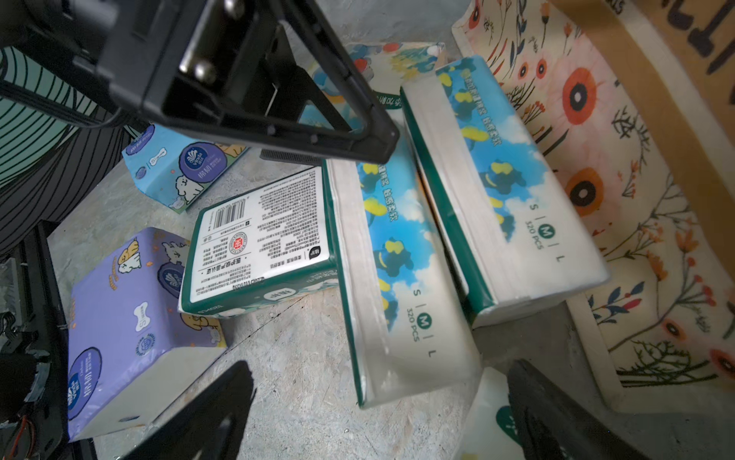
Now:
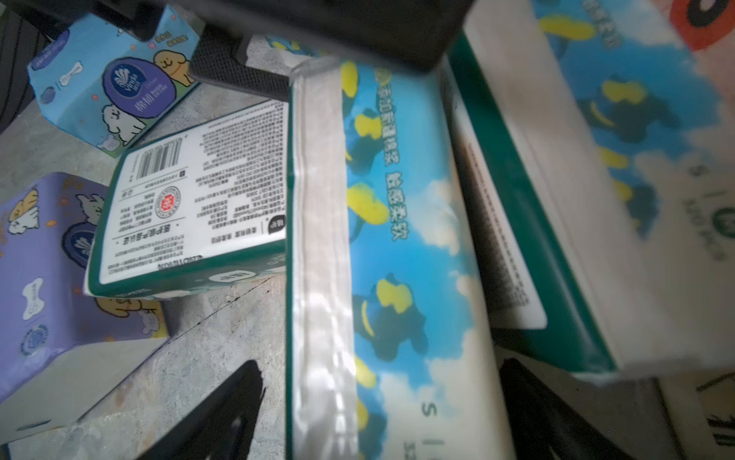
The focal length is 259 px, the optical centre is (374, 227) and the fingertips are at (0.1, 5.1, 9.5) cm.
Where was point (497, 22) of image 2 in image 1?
[439, 127]
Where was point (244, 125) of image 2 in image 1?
[288, 189]
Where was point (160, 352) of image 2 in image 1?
[220, 361]
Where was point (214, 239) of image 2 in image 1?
[272, 265]
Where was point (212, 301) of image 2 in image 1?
[259, 318]
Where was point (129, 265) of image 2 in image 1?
[211, 288]
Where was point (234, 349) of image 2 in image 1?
[277, 353]
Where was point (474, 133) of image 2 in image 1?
[427, 181]
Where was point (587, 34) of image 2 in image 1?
[484, 137]
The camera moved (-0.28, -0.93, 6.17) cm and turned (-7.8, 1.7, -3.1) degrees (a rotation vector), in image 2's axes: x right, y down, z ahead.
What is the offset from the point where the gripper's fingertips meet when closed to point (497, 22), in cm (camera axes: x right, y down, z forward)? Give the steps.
Match in image 1: (439, 127)
Lens distortion: small
Without the rotation = (439, 127) rotated by (7.8, -1.7, 3.1) degrees = (441, 89)
Shift in y = 89 - 22 = 67 px
Pixels from centre = 89 - 227 = -138 px
Depth = (focal length * move down - pixels from centre * move ahead) / shift = (259 * (-0.93) - (-138) * 6.17) / 67 = (-240.87 - (-851.46)) / 67 = 610.59 / 67 = 9.1 cm
Right of the camera: about 4.3 cm
Down from the camera: about -6.8 cm
Offset = (right, down, depth) - fingertips = (4.3, -6.8, 9.1) - (0.1, 5.1, 9.5) = (4.2, -11.9, -0.4) cm
Between the fingers? no
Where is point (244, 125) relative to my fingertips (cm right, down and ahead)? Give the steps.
Match in image 1: (288, 189)
Lens distortion: small
Without the rotation = (288, 189) rotated by (7.8, -1.7, 3.1) degrees = (280, 146)
Shift in x = 280 - 244 = 36 px
Pixels from centre = 280 - 374 = -94 px
Depth = (focal length * move right - pixels from centre * move ahead) / shift = (259 * (-0.28) - (-94) * 6.17) / 36 = (-72.52 - (-579.98)) / 36 = 507.46 / 36 = 14.1 cm
Right of the camera: about -7.1 cm
Down from the camera: about -5.2 cm
Offset = (right, down, depth) - fingertips = (-7.1, -5.2, 14.1) - (0.1, 5.1, 9.5) = (-7.2, -10.3, 4.6) cm
Between the fingers? no
